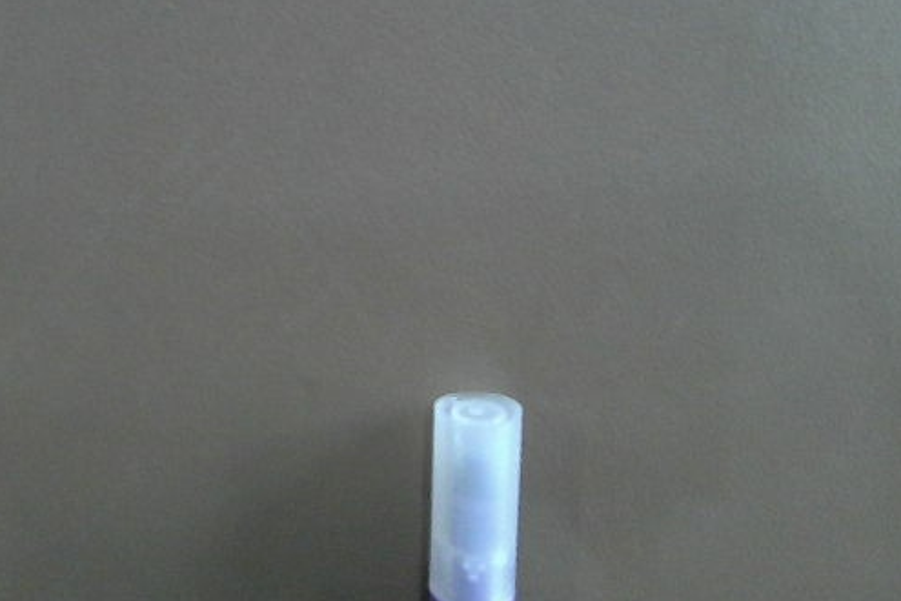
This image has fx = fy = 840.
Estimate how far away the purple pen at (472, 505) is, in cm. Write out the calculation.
True span ~ 1.5 cm
Edges: (432, 505), (518, 507)
Span in the image = sqrt((518 - 432)**2 + (507 - 505)**2) = 86 px
Distance from the camera = focal length * true span / span in the image = 840 * 1.5 / 86 = 14.7 cm
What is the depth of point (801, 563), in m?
0.163
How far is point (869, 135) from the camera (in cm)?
15.3
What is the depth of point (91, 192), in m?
0.151
